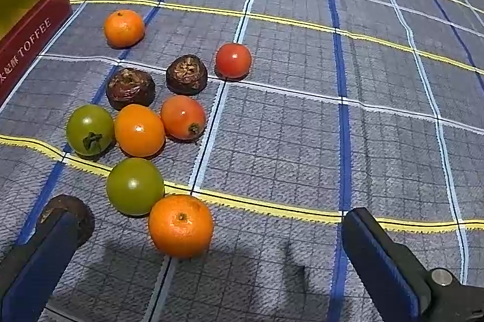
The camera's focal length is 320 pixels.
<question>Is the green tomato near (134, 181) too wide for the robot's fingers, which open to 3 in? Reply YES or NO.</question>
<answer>NO.</answer>
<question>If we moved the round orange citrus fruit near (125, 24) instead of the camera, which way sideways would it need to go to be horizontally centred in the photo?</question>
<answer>Right.</answer>
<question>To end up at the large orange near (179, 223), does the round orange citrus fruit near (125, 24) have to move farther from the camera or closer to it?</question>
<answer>Closer.</answer>
